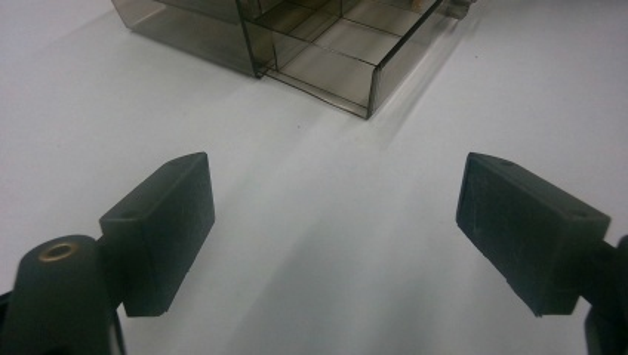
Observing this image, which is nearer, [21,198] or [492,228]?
[492,228]

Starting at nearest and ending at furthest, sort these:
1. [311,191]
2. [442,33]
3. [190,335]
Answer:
[190,335]
[311,191]
[442,33]

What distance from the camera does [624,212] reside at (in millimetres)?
128

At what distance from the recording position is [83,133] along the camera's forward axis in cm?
18.0

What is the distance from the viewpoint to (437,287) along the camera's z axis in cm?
11.5

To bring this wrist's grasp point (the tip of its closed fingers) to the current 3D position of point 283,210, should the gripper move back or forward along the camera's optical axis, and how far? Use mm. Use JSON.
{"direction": "forward", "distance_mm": 28}

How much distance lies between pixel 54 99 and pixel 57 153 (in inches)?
2.06

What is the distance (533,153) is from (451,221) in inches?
2.28

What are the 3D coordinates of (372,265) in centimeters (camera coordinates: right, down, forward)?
(2.2, 3.3, 12.2)

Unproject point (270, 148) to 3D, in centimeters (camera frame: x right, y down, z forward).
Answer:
(-2.2, -1.5, 16.2)

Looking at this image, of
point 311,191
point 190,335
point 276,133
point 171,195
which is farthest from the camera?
point 276,133

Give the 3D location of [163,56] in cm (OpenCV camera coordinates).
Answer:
(-10.4, -8.4, 22.2)

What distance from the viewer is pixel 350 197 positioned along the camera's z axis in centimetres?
14.1

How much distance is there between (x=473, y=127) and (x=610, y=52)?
0.362ft

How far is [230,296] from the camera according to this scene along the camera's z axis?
0.12 meters

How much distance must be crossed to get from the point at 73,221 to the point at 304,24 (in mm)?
169

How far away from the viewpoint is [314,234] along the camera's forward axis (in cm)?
13.2

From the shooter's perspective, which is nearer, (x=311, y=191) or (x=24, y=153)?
(x=311, y=191)

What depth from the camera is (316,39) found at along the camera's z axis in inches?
8.58

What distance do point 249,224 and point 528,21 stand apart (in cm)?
22.7

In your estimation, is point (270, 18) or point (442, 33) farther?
point (442, 33)

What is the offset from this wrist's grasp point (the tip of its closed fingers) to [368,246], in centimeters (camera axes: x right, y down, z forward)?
(1.1, 2.5, 1.6)

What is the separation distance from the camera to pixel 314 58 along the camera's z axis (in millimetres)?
168

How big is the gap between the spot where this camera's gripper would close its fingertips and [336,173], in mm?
38

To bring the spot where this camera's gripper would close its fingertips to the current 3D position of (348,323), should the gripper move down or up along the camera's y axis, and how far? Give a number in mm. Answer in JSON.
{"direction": "down", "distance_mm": 48}

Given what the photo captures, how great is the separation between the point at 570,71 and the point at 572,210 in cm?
16.4

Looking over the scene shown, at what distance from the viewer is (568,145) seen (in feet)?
0.49
